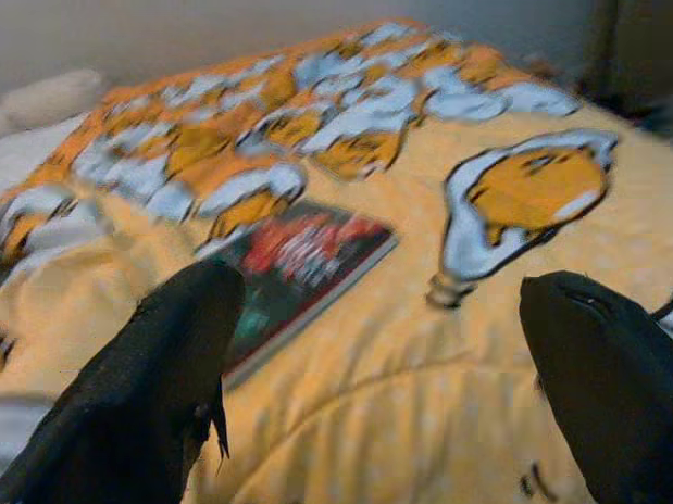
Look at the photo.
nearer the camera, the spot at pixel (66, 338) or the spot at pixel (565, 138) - the spot at pixel (66, 338)
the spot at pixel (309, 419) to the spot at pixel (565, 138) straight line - 41.1cm
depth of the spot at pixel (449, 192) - 44.6cm
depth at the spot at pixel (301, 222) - 46.9cm
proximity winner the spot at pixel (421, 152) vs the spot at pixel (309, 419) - the spot at pixel (309, 419)
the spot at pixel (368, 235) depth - 41.9cm
